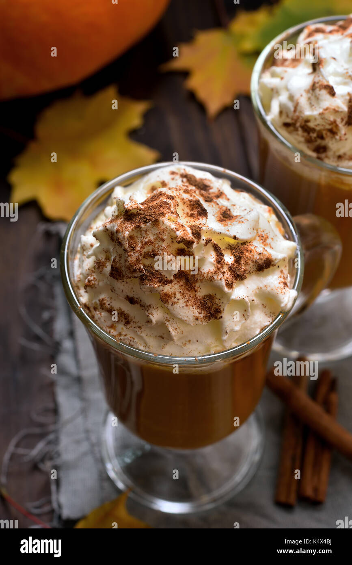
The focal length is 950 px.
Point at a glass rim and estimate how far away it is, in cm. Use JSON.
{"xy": [165, 357], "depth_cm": 31.3}
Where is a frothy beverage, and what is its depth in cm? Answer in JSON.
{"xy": [182, 299], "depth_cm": 31.3}
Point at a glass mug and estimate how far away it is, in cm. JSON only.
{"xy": [188, 388], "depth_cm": 33.4}
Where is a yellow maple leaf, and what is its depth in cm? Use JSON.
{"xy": [78, 150], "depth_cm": 48.2}
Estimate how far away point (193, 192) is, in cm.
32.9
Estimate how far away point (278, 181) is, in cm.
39.2
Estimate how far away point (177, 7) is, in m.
0.530
